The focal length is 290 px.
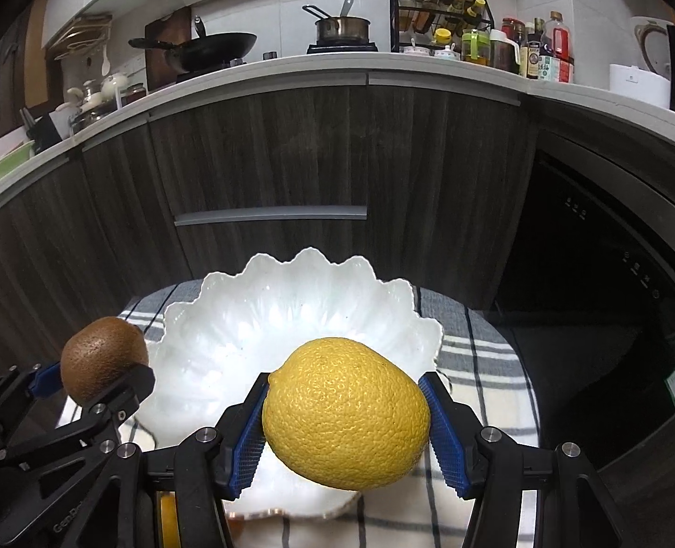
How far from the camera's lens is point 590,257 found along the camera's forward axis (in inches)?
14.25

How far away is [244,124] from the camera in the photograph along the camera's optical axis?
621mm

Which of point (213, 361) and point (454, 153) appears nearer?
point (213, 361)

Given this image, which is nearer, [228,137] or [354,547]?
[354,547]

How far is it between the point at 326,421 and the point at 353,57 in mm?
653

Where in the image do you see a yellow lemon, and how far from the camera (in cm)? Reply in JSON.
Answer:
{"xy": [348, 410], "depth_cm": 7.6}

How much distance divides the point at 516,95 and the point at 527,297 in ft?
1.63

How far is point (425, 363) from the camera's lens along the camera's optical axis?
9.26 inches

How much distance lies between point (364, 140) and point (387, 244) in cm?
29.1

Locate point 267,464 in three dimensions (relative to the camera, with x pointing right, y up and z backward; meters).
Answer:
(-0.063, -0.162, -0.207)

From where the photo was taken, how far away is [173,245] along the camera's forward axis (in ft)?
2.83

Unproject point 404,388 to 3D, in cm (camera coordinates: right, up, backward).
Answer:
(2.1, -3.7, -8.7)

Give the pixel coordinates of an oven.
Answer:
[602,306]

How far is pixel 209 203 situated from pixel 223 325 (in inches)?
22.43

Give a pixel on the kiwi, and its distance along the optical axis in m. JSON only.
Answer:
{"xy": [103, 359], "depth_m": 0.111}

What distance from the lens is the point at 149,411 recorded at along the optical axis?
0.20 metres

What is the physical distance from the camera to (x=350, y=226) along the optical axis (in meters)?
0.77

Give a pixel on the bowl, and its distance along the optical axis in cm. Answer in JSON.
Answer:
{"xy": [259, 320], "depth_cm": 33.5}

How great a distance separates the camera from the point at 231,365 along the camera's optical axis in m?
0.29

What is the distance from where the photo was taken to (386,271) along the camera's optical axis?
0.84 meters

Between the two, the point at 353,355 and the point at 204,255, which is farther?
the point at 204,255
